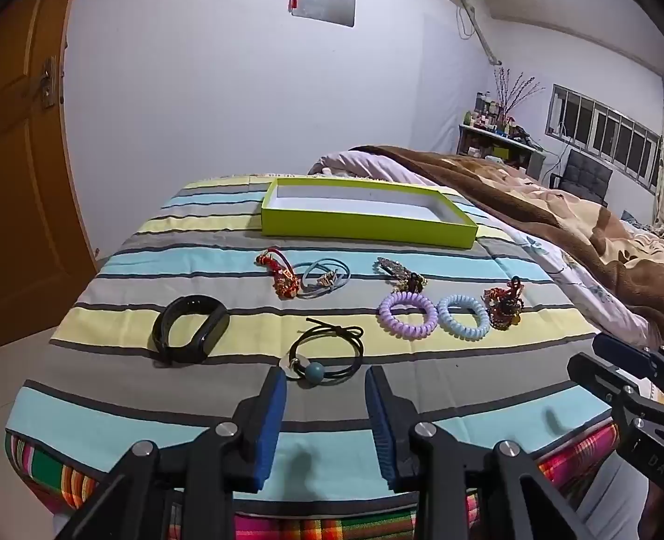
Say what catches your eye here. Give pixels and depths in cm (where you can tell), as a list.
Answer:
- black beaded band (326, 355)
- green box (366, 225): 33.4 cm

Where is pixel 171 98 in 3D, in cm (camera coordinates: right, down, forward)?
(-67.6, -76.4, 93.7)

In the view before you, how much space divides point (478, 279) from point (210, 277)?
28.9cm

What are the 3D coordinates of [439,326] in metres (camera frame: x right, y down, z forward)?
(0.092, 0.046, 0.229)

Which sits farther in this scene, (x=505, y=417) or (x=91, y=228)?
(x=91, y=228)

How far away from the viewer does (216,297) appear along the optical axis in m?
0.237

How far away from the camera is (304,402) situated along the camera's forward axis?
0.160m

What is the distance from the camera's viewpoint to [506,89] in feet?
6.384

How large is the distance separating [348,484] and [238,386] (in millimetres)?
90

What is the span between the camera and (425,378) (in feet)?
0.594

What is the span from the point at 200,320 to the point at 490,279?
0.309 metres

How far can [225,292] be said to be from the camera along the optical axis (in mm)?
244

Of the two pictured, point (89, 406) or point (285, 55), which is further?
point (285, 55)

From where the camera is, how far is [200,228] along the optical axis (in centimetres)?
34.8

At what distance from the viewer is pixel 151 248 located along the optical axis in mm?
296

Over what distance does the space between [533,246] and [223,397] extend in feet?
2.115

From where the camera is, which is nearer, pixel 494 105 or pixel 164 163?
pixel 164 163

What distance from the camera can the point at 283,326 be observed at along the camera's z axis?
0.707ft
